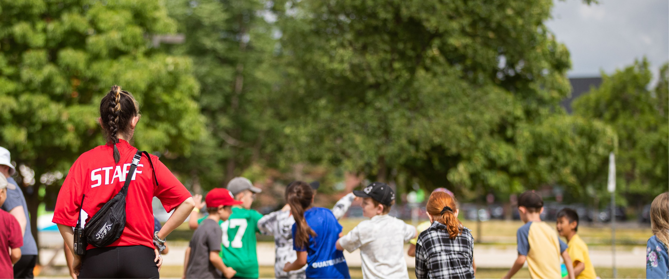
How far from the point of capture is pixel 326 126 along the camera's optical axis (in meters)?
15.3

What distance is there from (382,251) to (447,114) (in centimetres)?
990

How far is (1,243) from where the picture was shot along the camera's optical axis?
423 cm

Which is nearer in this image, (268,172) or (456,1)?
(456,1)

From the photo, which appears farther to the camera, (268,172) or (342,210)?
(268,172)

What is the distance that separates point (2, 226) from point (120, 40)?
12.0 metres

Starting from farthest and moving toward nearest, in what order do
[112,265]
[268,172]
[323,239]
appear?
[268,172] > [323,239] > [112,265]

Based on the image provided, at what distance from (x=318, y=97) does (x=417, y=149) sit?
362cm

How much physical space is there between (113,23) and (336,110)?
6703 mm

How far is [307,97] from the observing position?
17.3 metres

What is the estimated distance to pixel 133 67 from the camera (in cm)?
1546

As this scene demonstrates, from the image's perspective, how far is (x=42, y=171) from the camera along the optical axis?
51.4ft

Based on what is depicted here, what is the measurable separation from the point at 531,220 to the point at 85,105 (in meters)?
13.0

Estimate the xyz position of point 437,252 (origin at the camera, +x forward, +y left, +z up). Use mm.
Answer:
(4086, -780, -854)

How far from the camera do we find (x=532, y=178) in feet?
52.9

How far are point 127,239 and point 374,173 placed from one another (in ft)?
44.8

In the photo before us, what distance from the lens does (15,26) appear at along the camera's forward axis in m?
14.0

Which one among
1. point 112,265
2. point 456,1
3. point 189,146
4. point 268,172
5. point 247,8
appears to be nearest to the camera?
point 112,265

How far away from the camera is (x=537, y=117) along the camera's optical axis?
1631 centimetres

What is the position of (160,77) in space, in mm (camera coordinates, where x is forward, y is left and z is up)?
(15883, 5119, 1815)

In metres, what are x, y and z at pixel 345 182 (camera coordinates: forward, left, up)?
(46.56, -0.97, -3.73)

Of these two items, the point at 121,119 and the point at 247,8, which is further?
the point at 247,8

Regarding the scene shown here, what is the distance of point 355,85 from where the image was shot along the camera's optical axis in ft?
52.1
